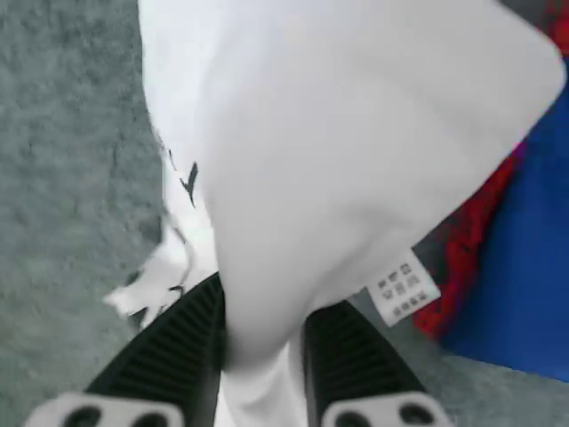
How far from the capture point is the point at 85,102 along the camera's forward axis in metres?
0.190

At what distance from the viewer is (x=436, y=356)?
0.235m

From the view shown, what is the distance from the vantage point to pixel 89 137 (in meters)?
0.195

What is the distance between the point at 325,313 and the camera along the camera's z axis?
0.400 ft

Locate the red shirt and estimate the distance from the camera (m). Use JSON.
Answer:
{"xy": [471, 231], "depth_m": 0.196}

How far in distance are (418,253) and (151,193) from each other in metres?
0.141

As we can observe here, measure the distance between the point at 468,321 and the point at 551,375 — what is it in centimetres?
5.0

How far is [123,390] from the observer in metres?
0.088

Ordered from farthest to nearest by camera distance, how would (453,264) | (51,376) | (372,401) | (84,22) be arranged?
1. (51,376)
2. (453,264)
3. (84,22)
4. (372,401)

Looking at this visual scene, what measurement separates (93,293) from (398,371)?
189mm

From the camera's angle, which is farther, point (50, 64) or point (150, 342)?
point (50, 64)

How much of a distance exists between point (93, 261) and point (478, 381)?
233mm

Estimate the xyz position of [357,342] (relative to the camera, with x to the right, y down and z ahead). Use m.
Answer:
(0.017, 0.035, 0.108)

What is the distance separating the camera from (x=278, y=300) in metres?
0.130

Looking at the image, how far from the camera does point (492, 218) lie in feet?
0.613

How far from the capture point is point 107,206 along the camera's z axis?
0.677ft

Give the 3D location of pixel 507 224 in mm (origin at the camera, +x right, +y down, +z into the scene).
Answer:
(95, 5, 178)

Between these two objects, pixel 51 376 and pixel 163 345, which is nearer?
pixel 163 345
